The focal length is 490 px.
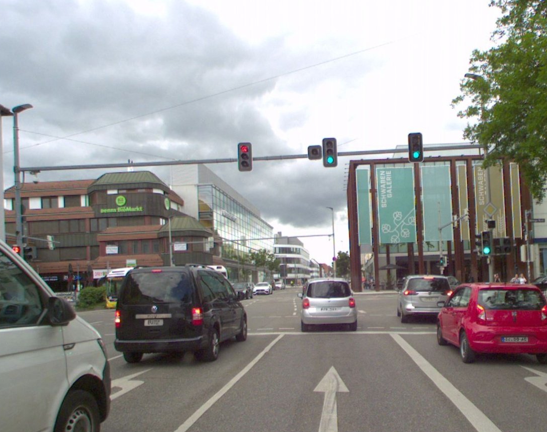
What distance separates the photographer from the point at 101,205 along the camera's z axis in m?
65.5

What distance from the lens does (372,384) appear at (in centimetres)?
679

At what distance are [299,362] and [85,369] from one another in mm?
5332

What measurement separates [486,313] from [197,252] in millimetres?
50847

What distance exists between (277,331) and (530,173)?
902 cm

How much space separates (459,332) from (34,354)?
7378mm

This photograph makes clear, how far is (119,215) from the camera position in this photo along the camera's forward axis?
6500cm

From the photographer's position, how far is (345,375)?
291 inches

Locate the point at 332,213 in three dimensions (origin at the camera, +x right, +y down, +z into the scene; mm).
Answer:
(6143, -241, 48194)

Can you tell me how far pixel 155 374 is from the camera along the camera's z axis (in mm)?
8125

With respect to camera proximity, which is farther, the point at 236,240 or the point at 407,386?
the point at 236,240

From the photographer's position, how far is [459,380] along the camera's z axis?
6750mm

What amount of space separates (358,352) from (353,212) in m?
38.1

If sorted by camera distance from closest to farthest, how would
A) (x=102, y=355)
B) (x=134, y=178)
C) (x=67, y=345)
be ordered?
(x=67, y=345)
(x=102, y=355)
(x=134, y=178)

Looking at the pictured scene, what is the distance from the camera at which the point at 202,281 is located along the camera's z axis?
932 centimetres

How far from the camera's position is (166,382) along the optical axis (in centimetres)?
740

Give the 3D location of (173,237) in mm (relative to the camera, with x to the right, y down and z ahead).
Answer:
(-10833, 2601, 57468)

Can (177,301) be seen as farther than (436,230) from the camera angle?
No

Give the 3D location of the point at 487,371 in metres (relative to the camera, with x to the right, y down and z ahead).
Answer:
(3.48, 2.47, 7.25)

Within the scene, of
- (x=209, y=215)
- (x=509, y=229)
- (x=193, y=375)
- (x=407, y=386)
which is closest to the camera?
(x=407, y=386)

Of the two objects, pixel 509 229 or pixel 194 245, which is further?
pixel 194 245

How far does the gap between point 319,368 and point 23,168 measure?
15684mm

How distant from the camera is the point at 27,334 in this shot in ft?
11.4
